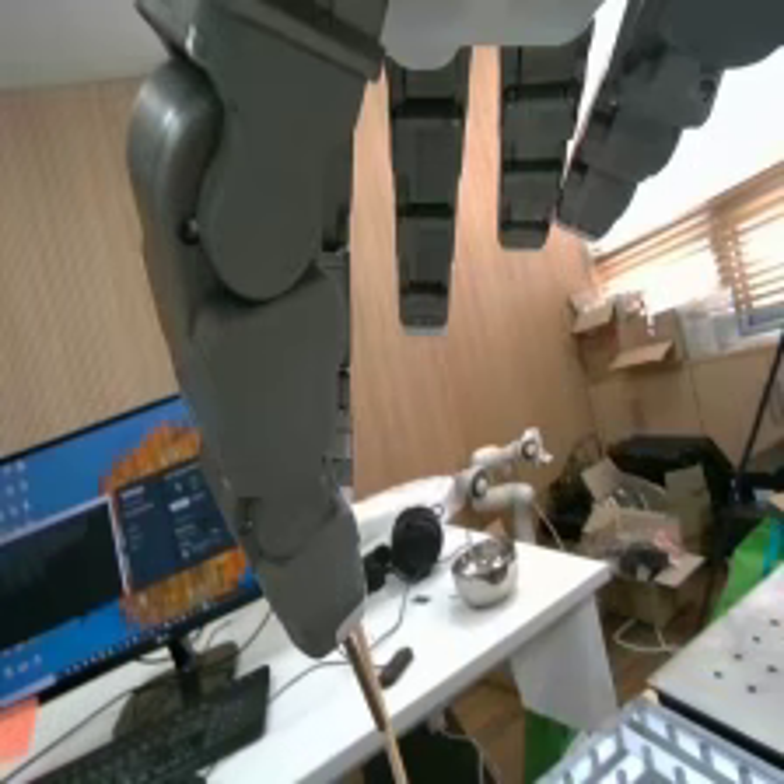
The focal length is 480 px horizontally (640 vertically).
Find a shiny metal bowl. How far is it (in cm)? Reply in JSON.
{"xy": [484, 572], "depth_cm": 75.6}
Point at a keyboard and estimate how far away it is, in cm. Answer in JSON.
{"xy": [173, 750], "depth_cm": 66.7}
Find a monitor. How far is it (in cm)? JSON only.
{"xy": [117, 544], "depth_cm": 85.2}
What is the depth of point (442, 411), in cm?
273.3
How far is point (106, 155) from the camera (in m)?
2.427
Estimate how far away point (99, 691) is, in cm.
99.6
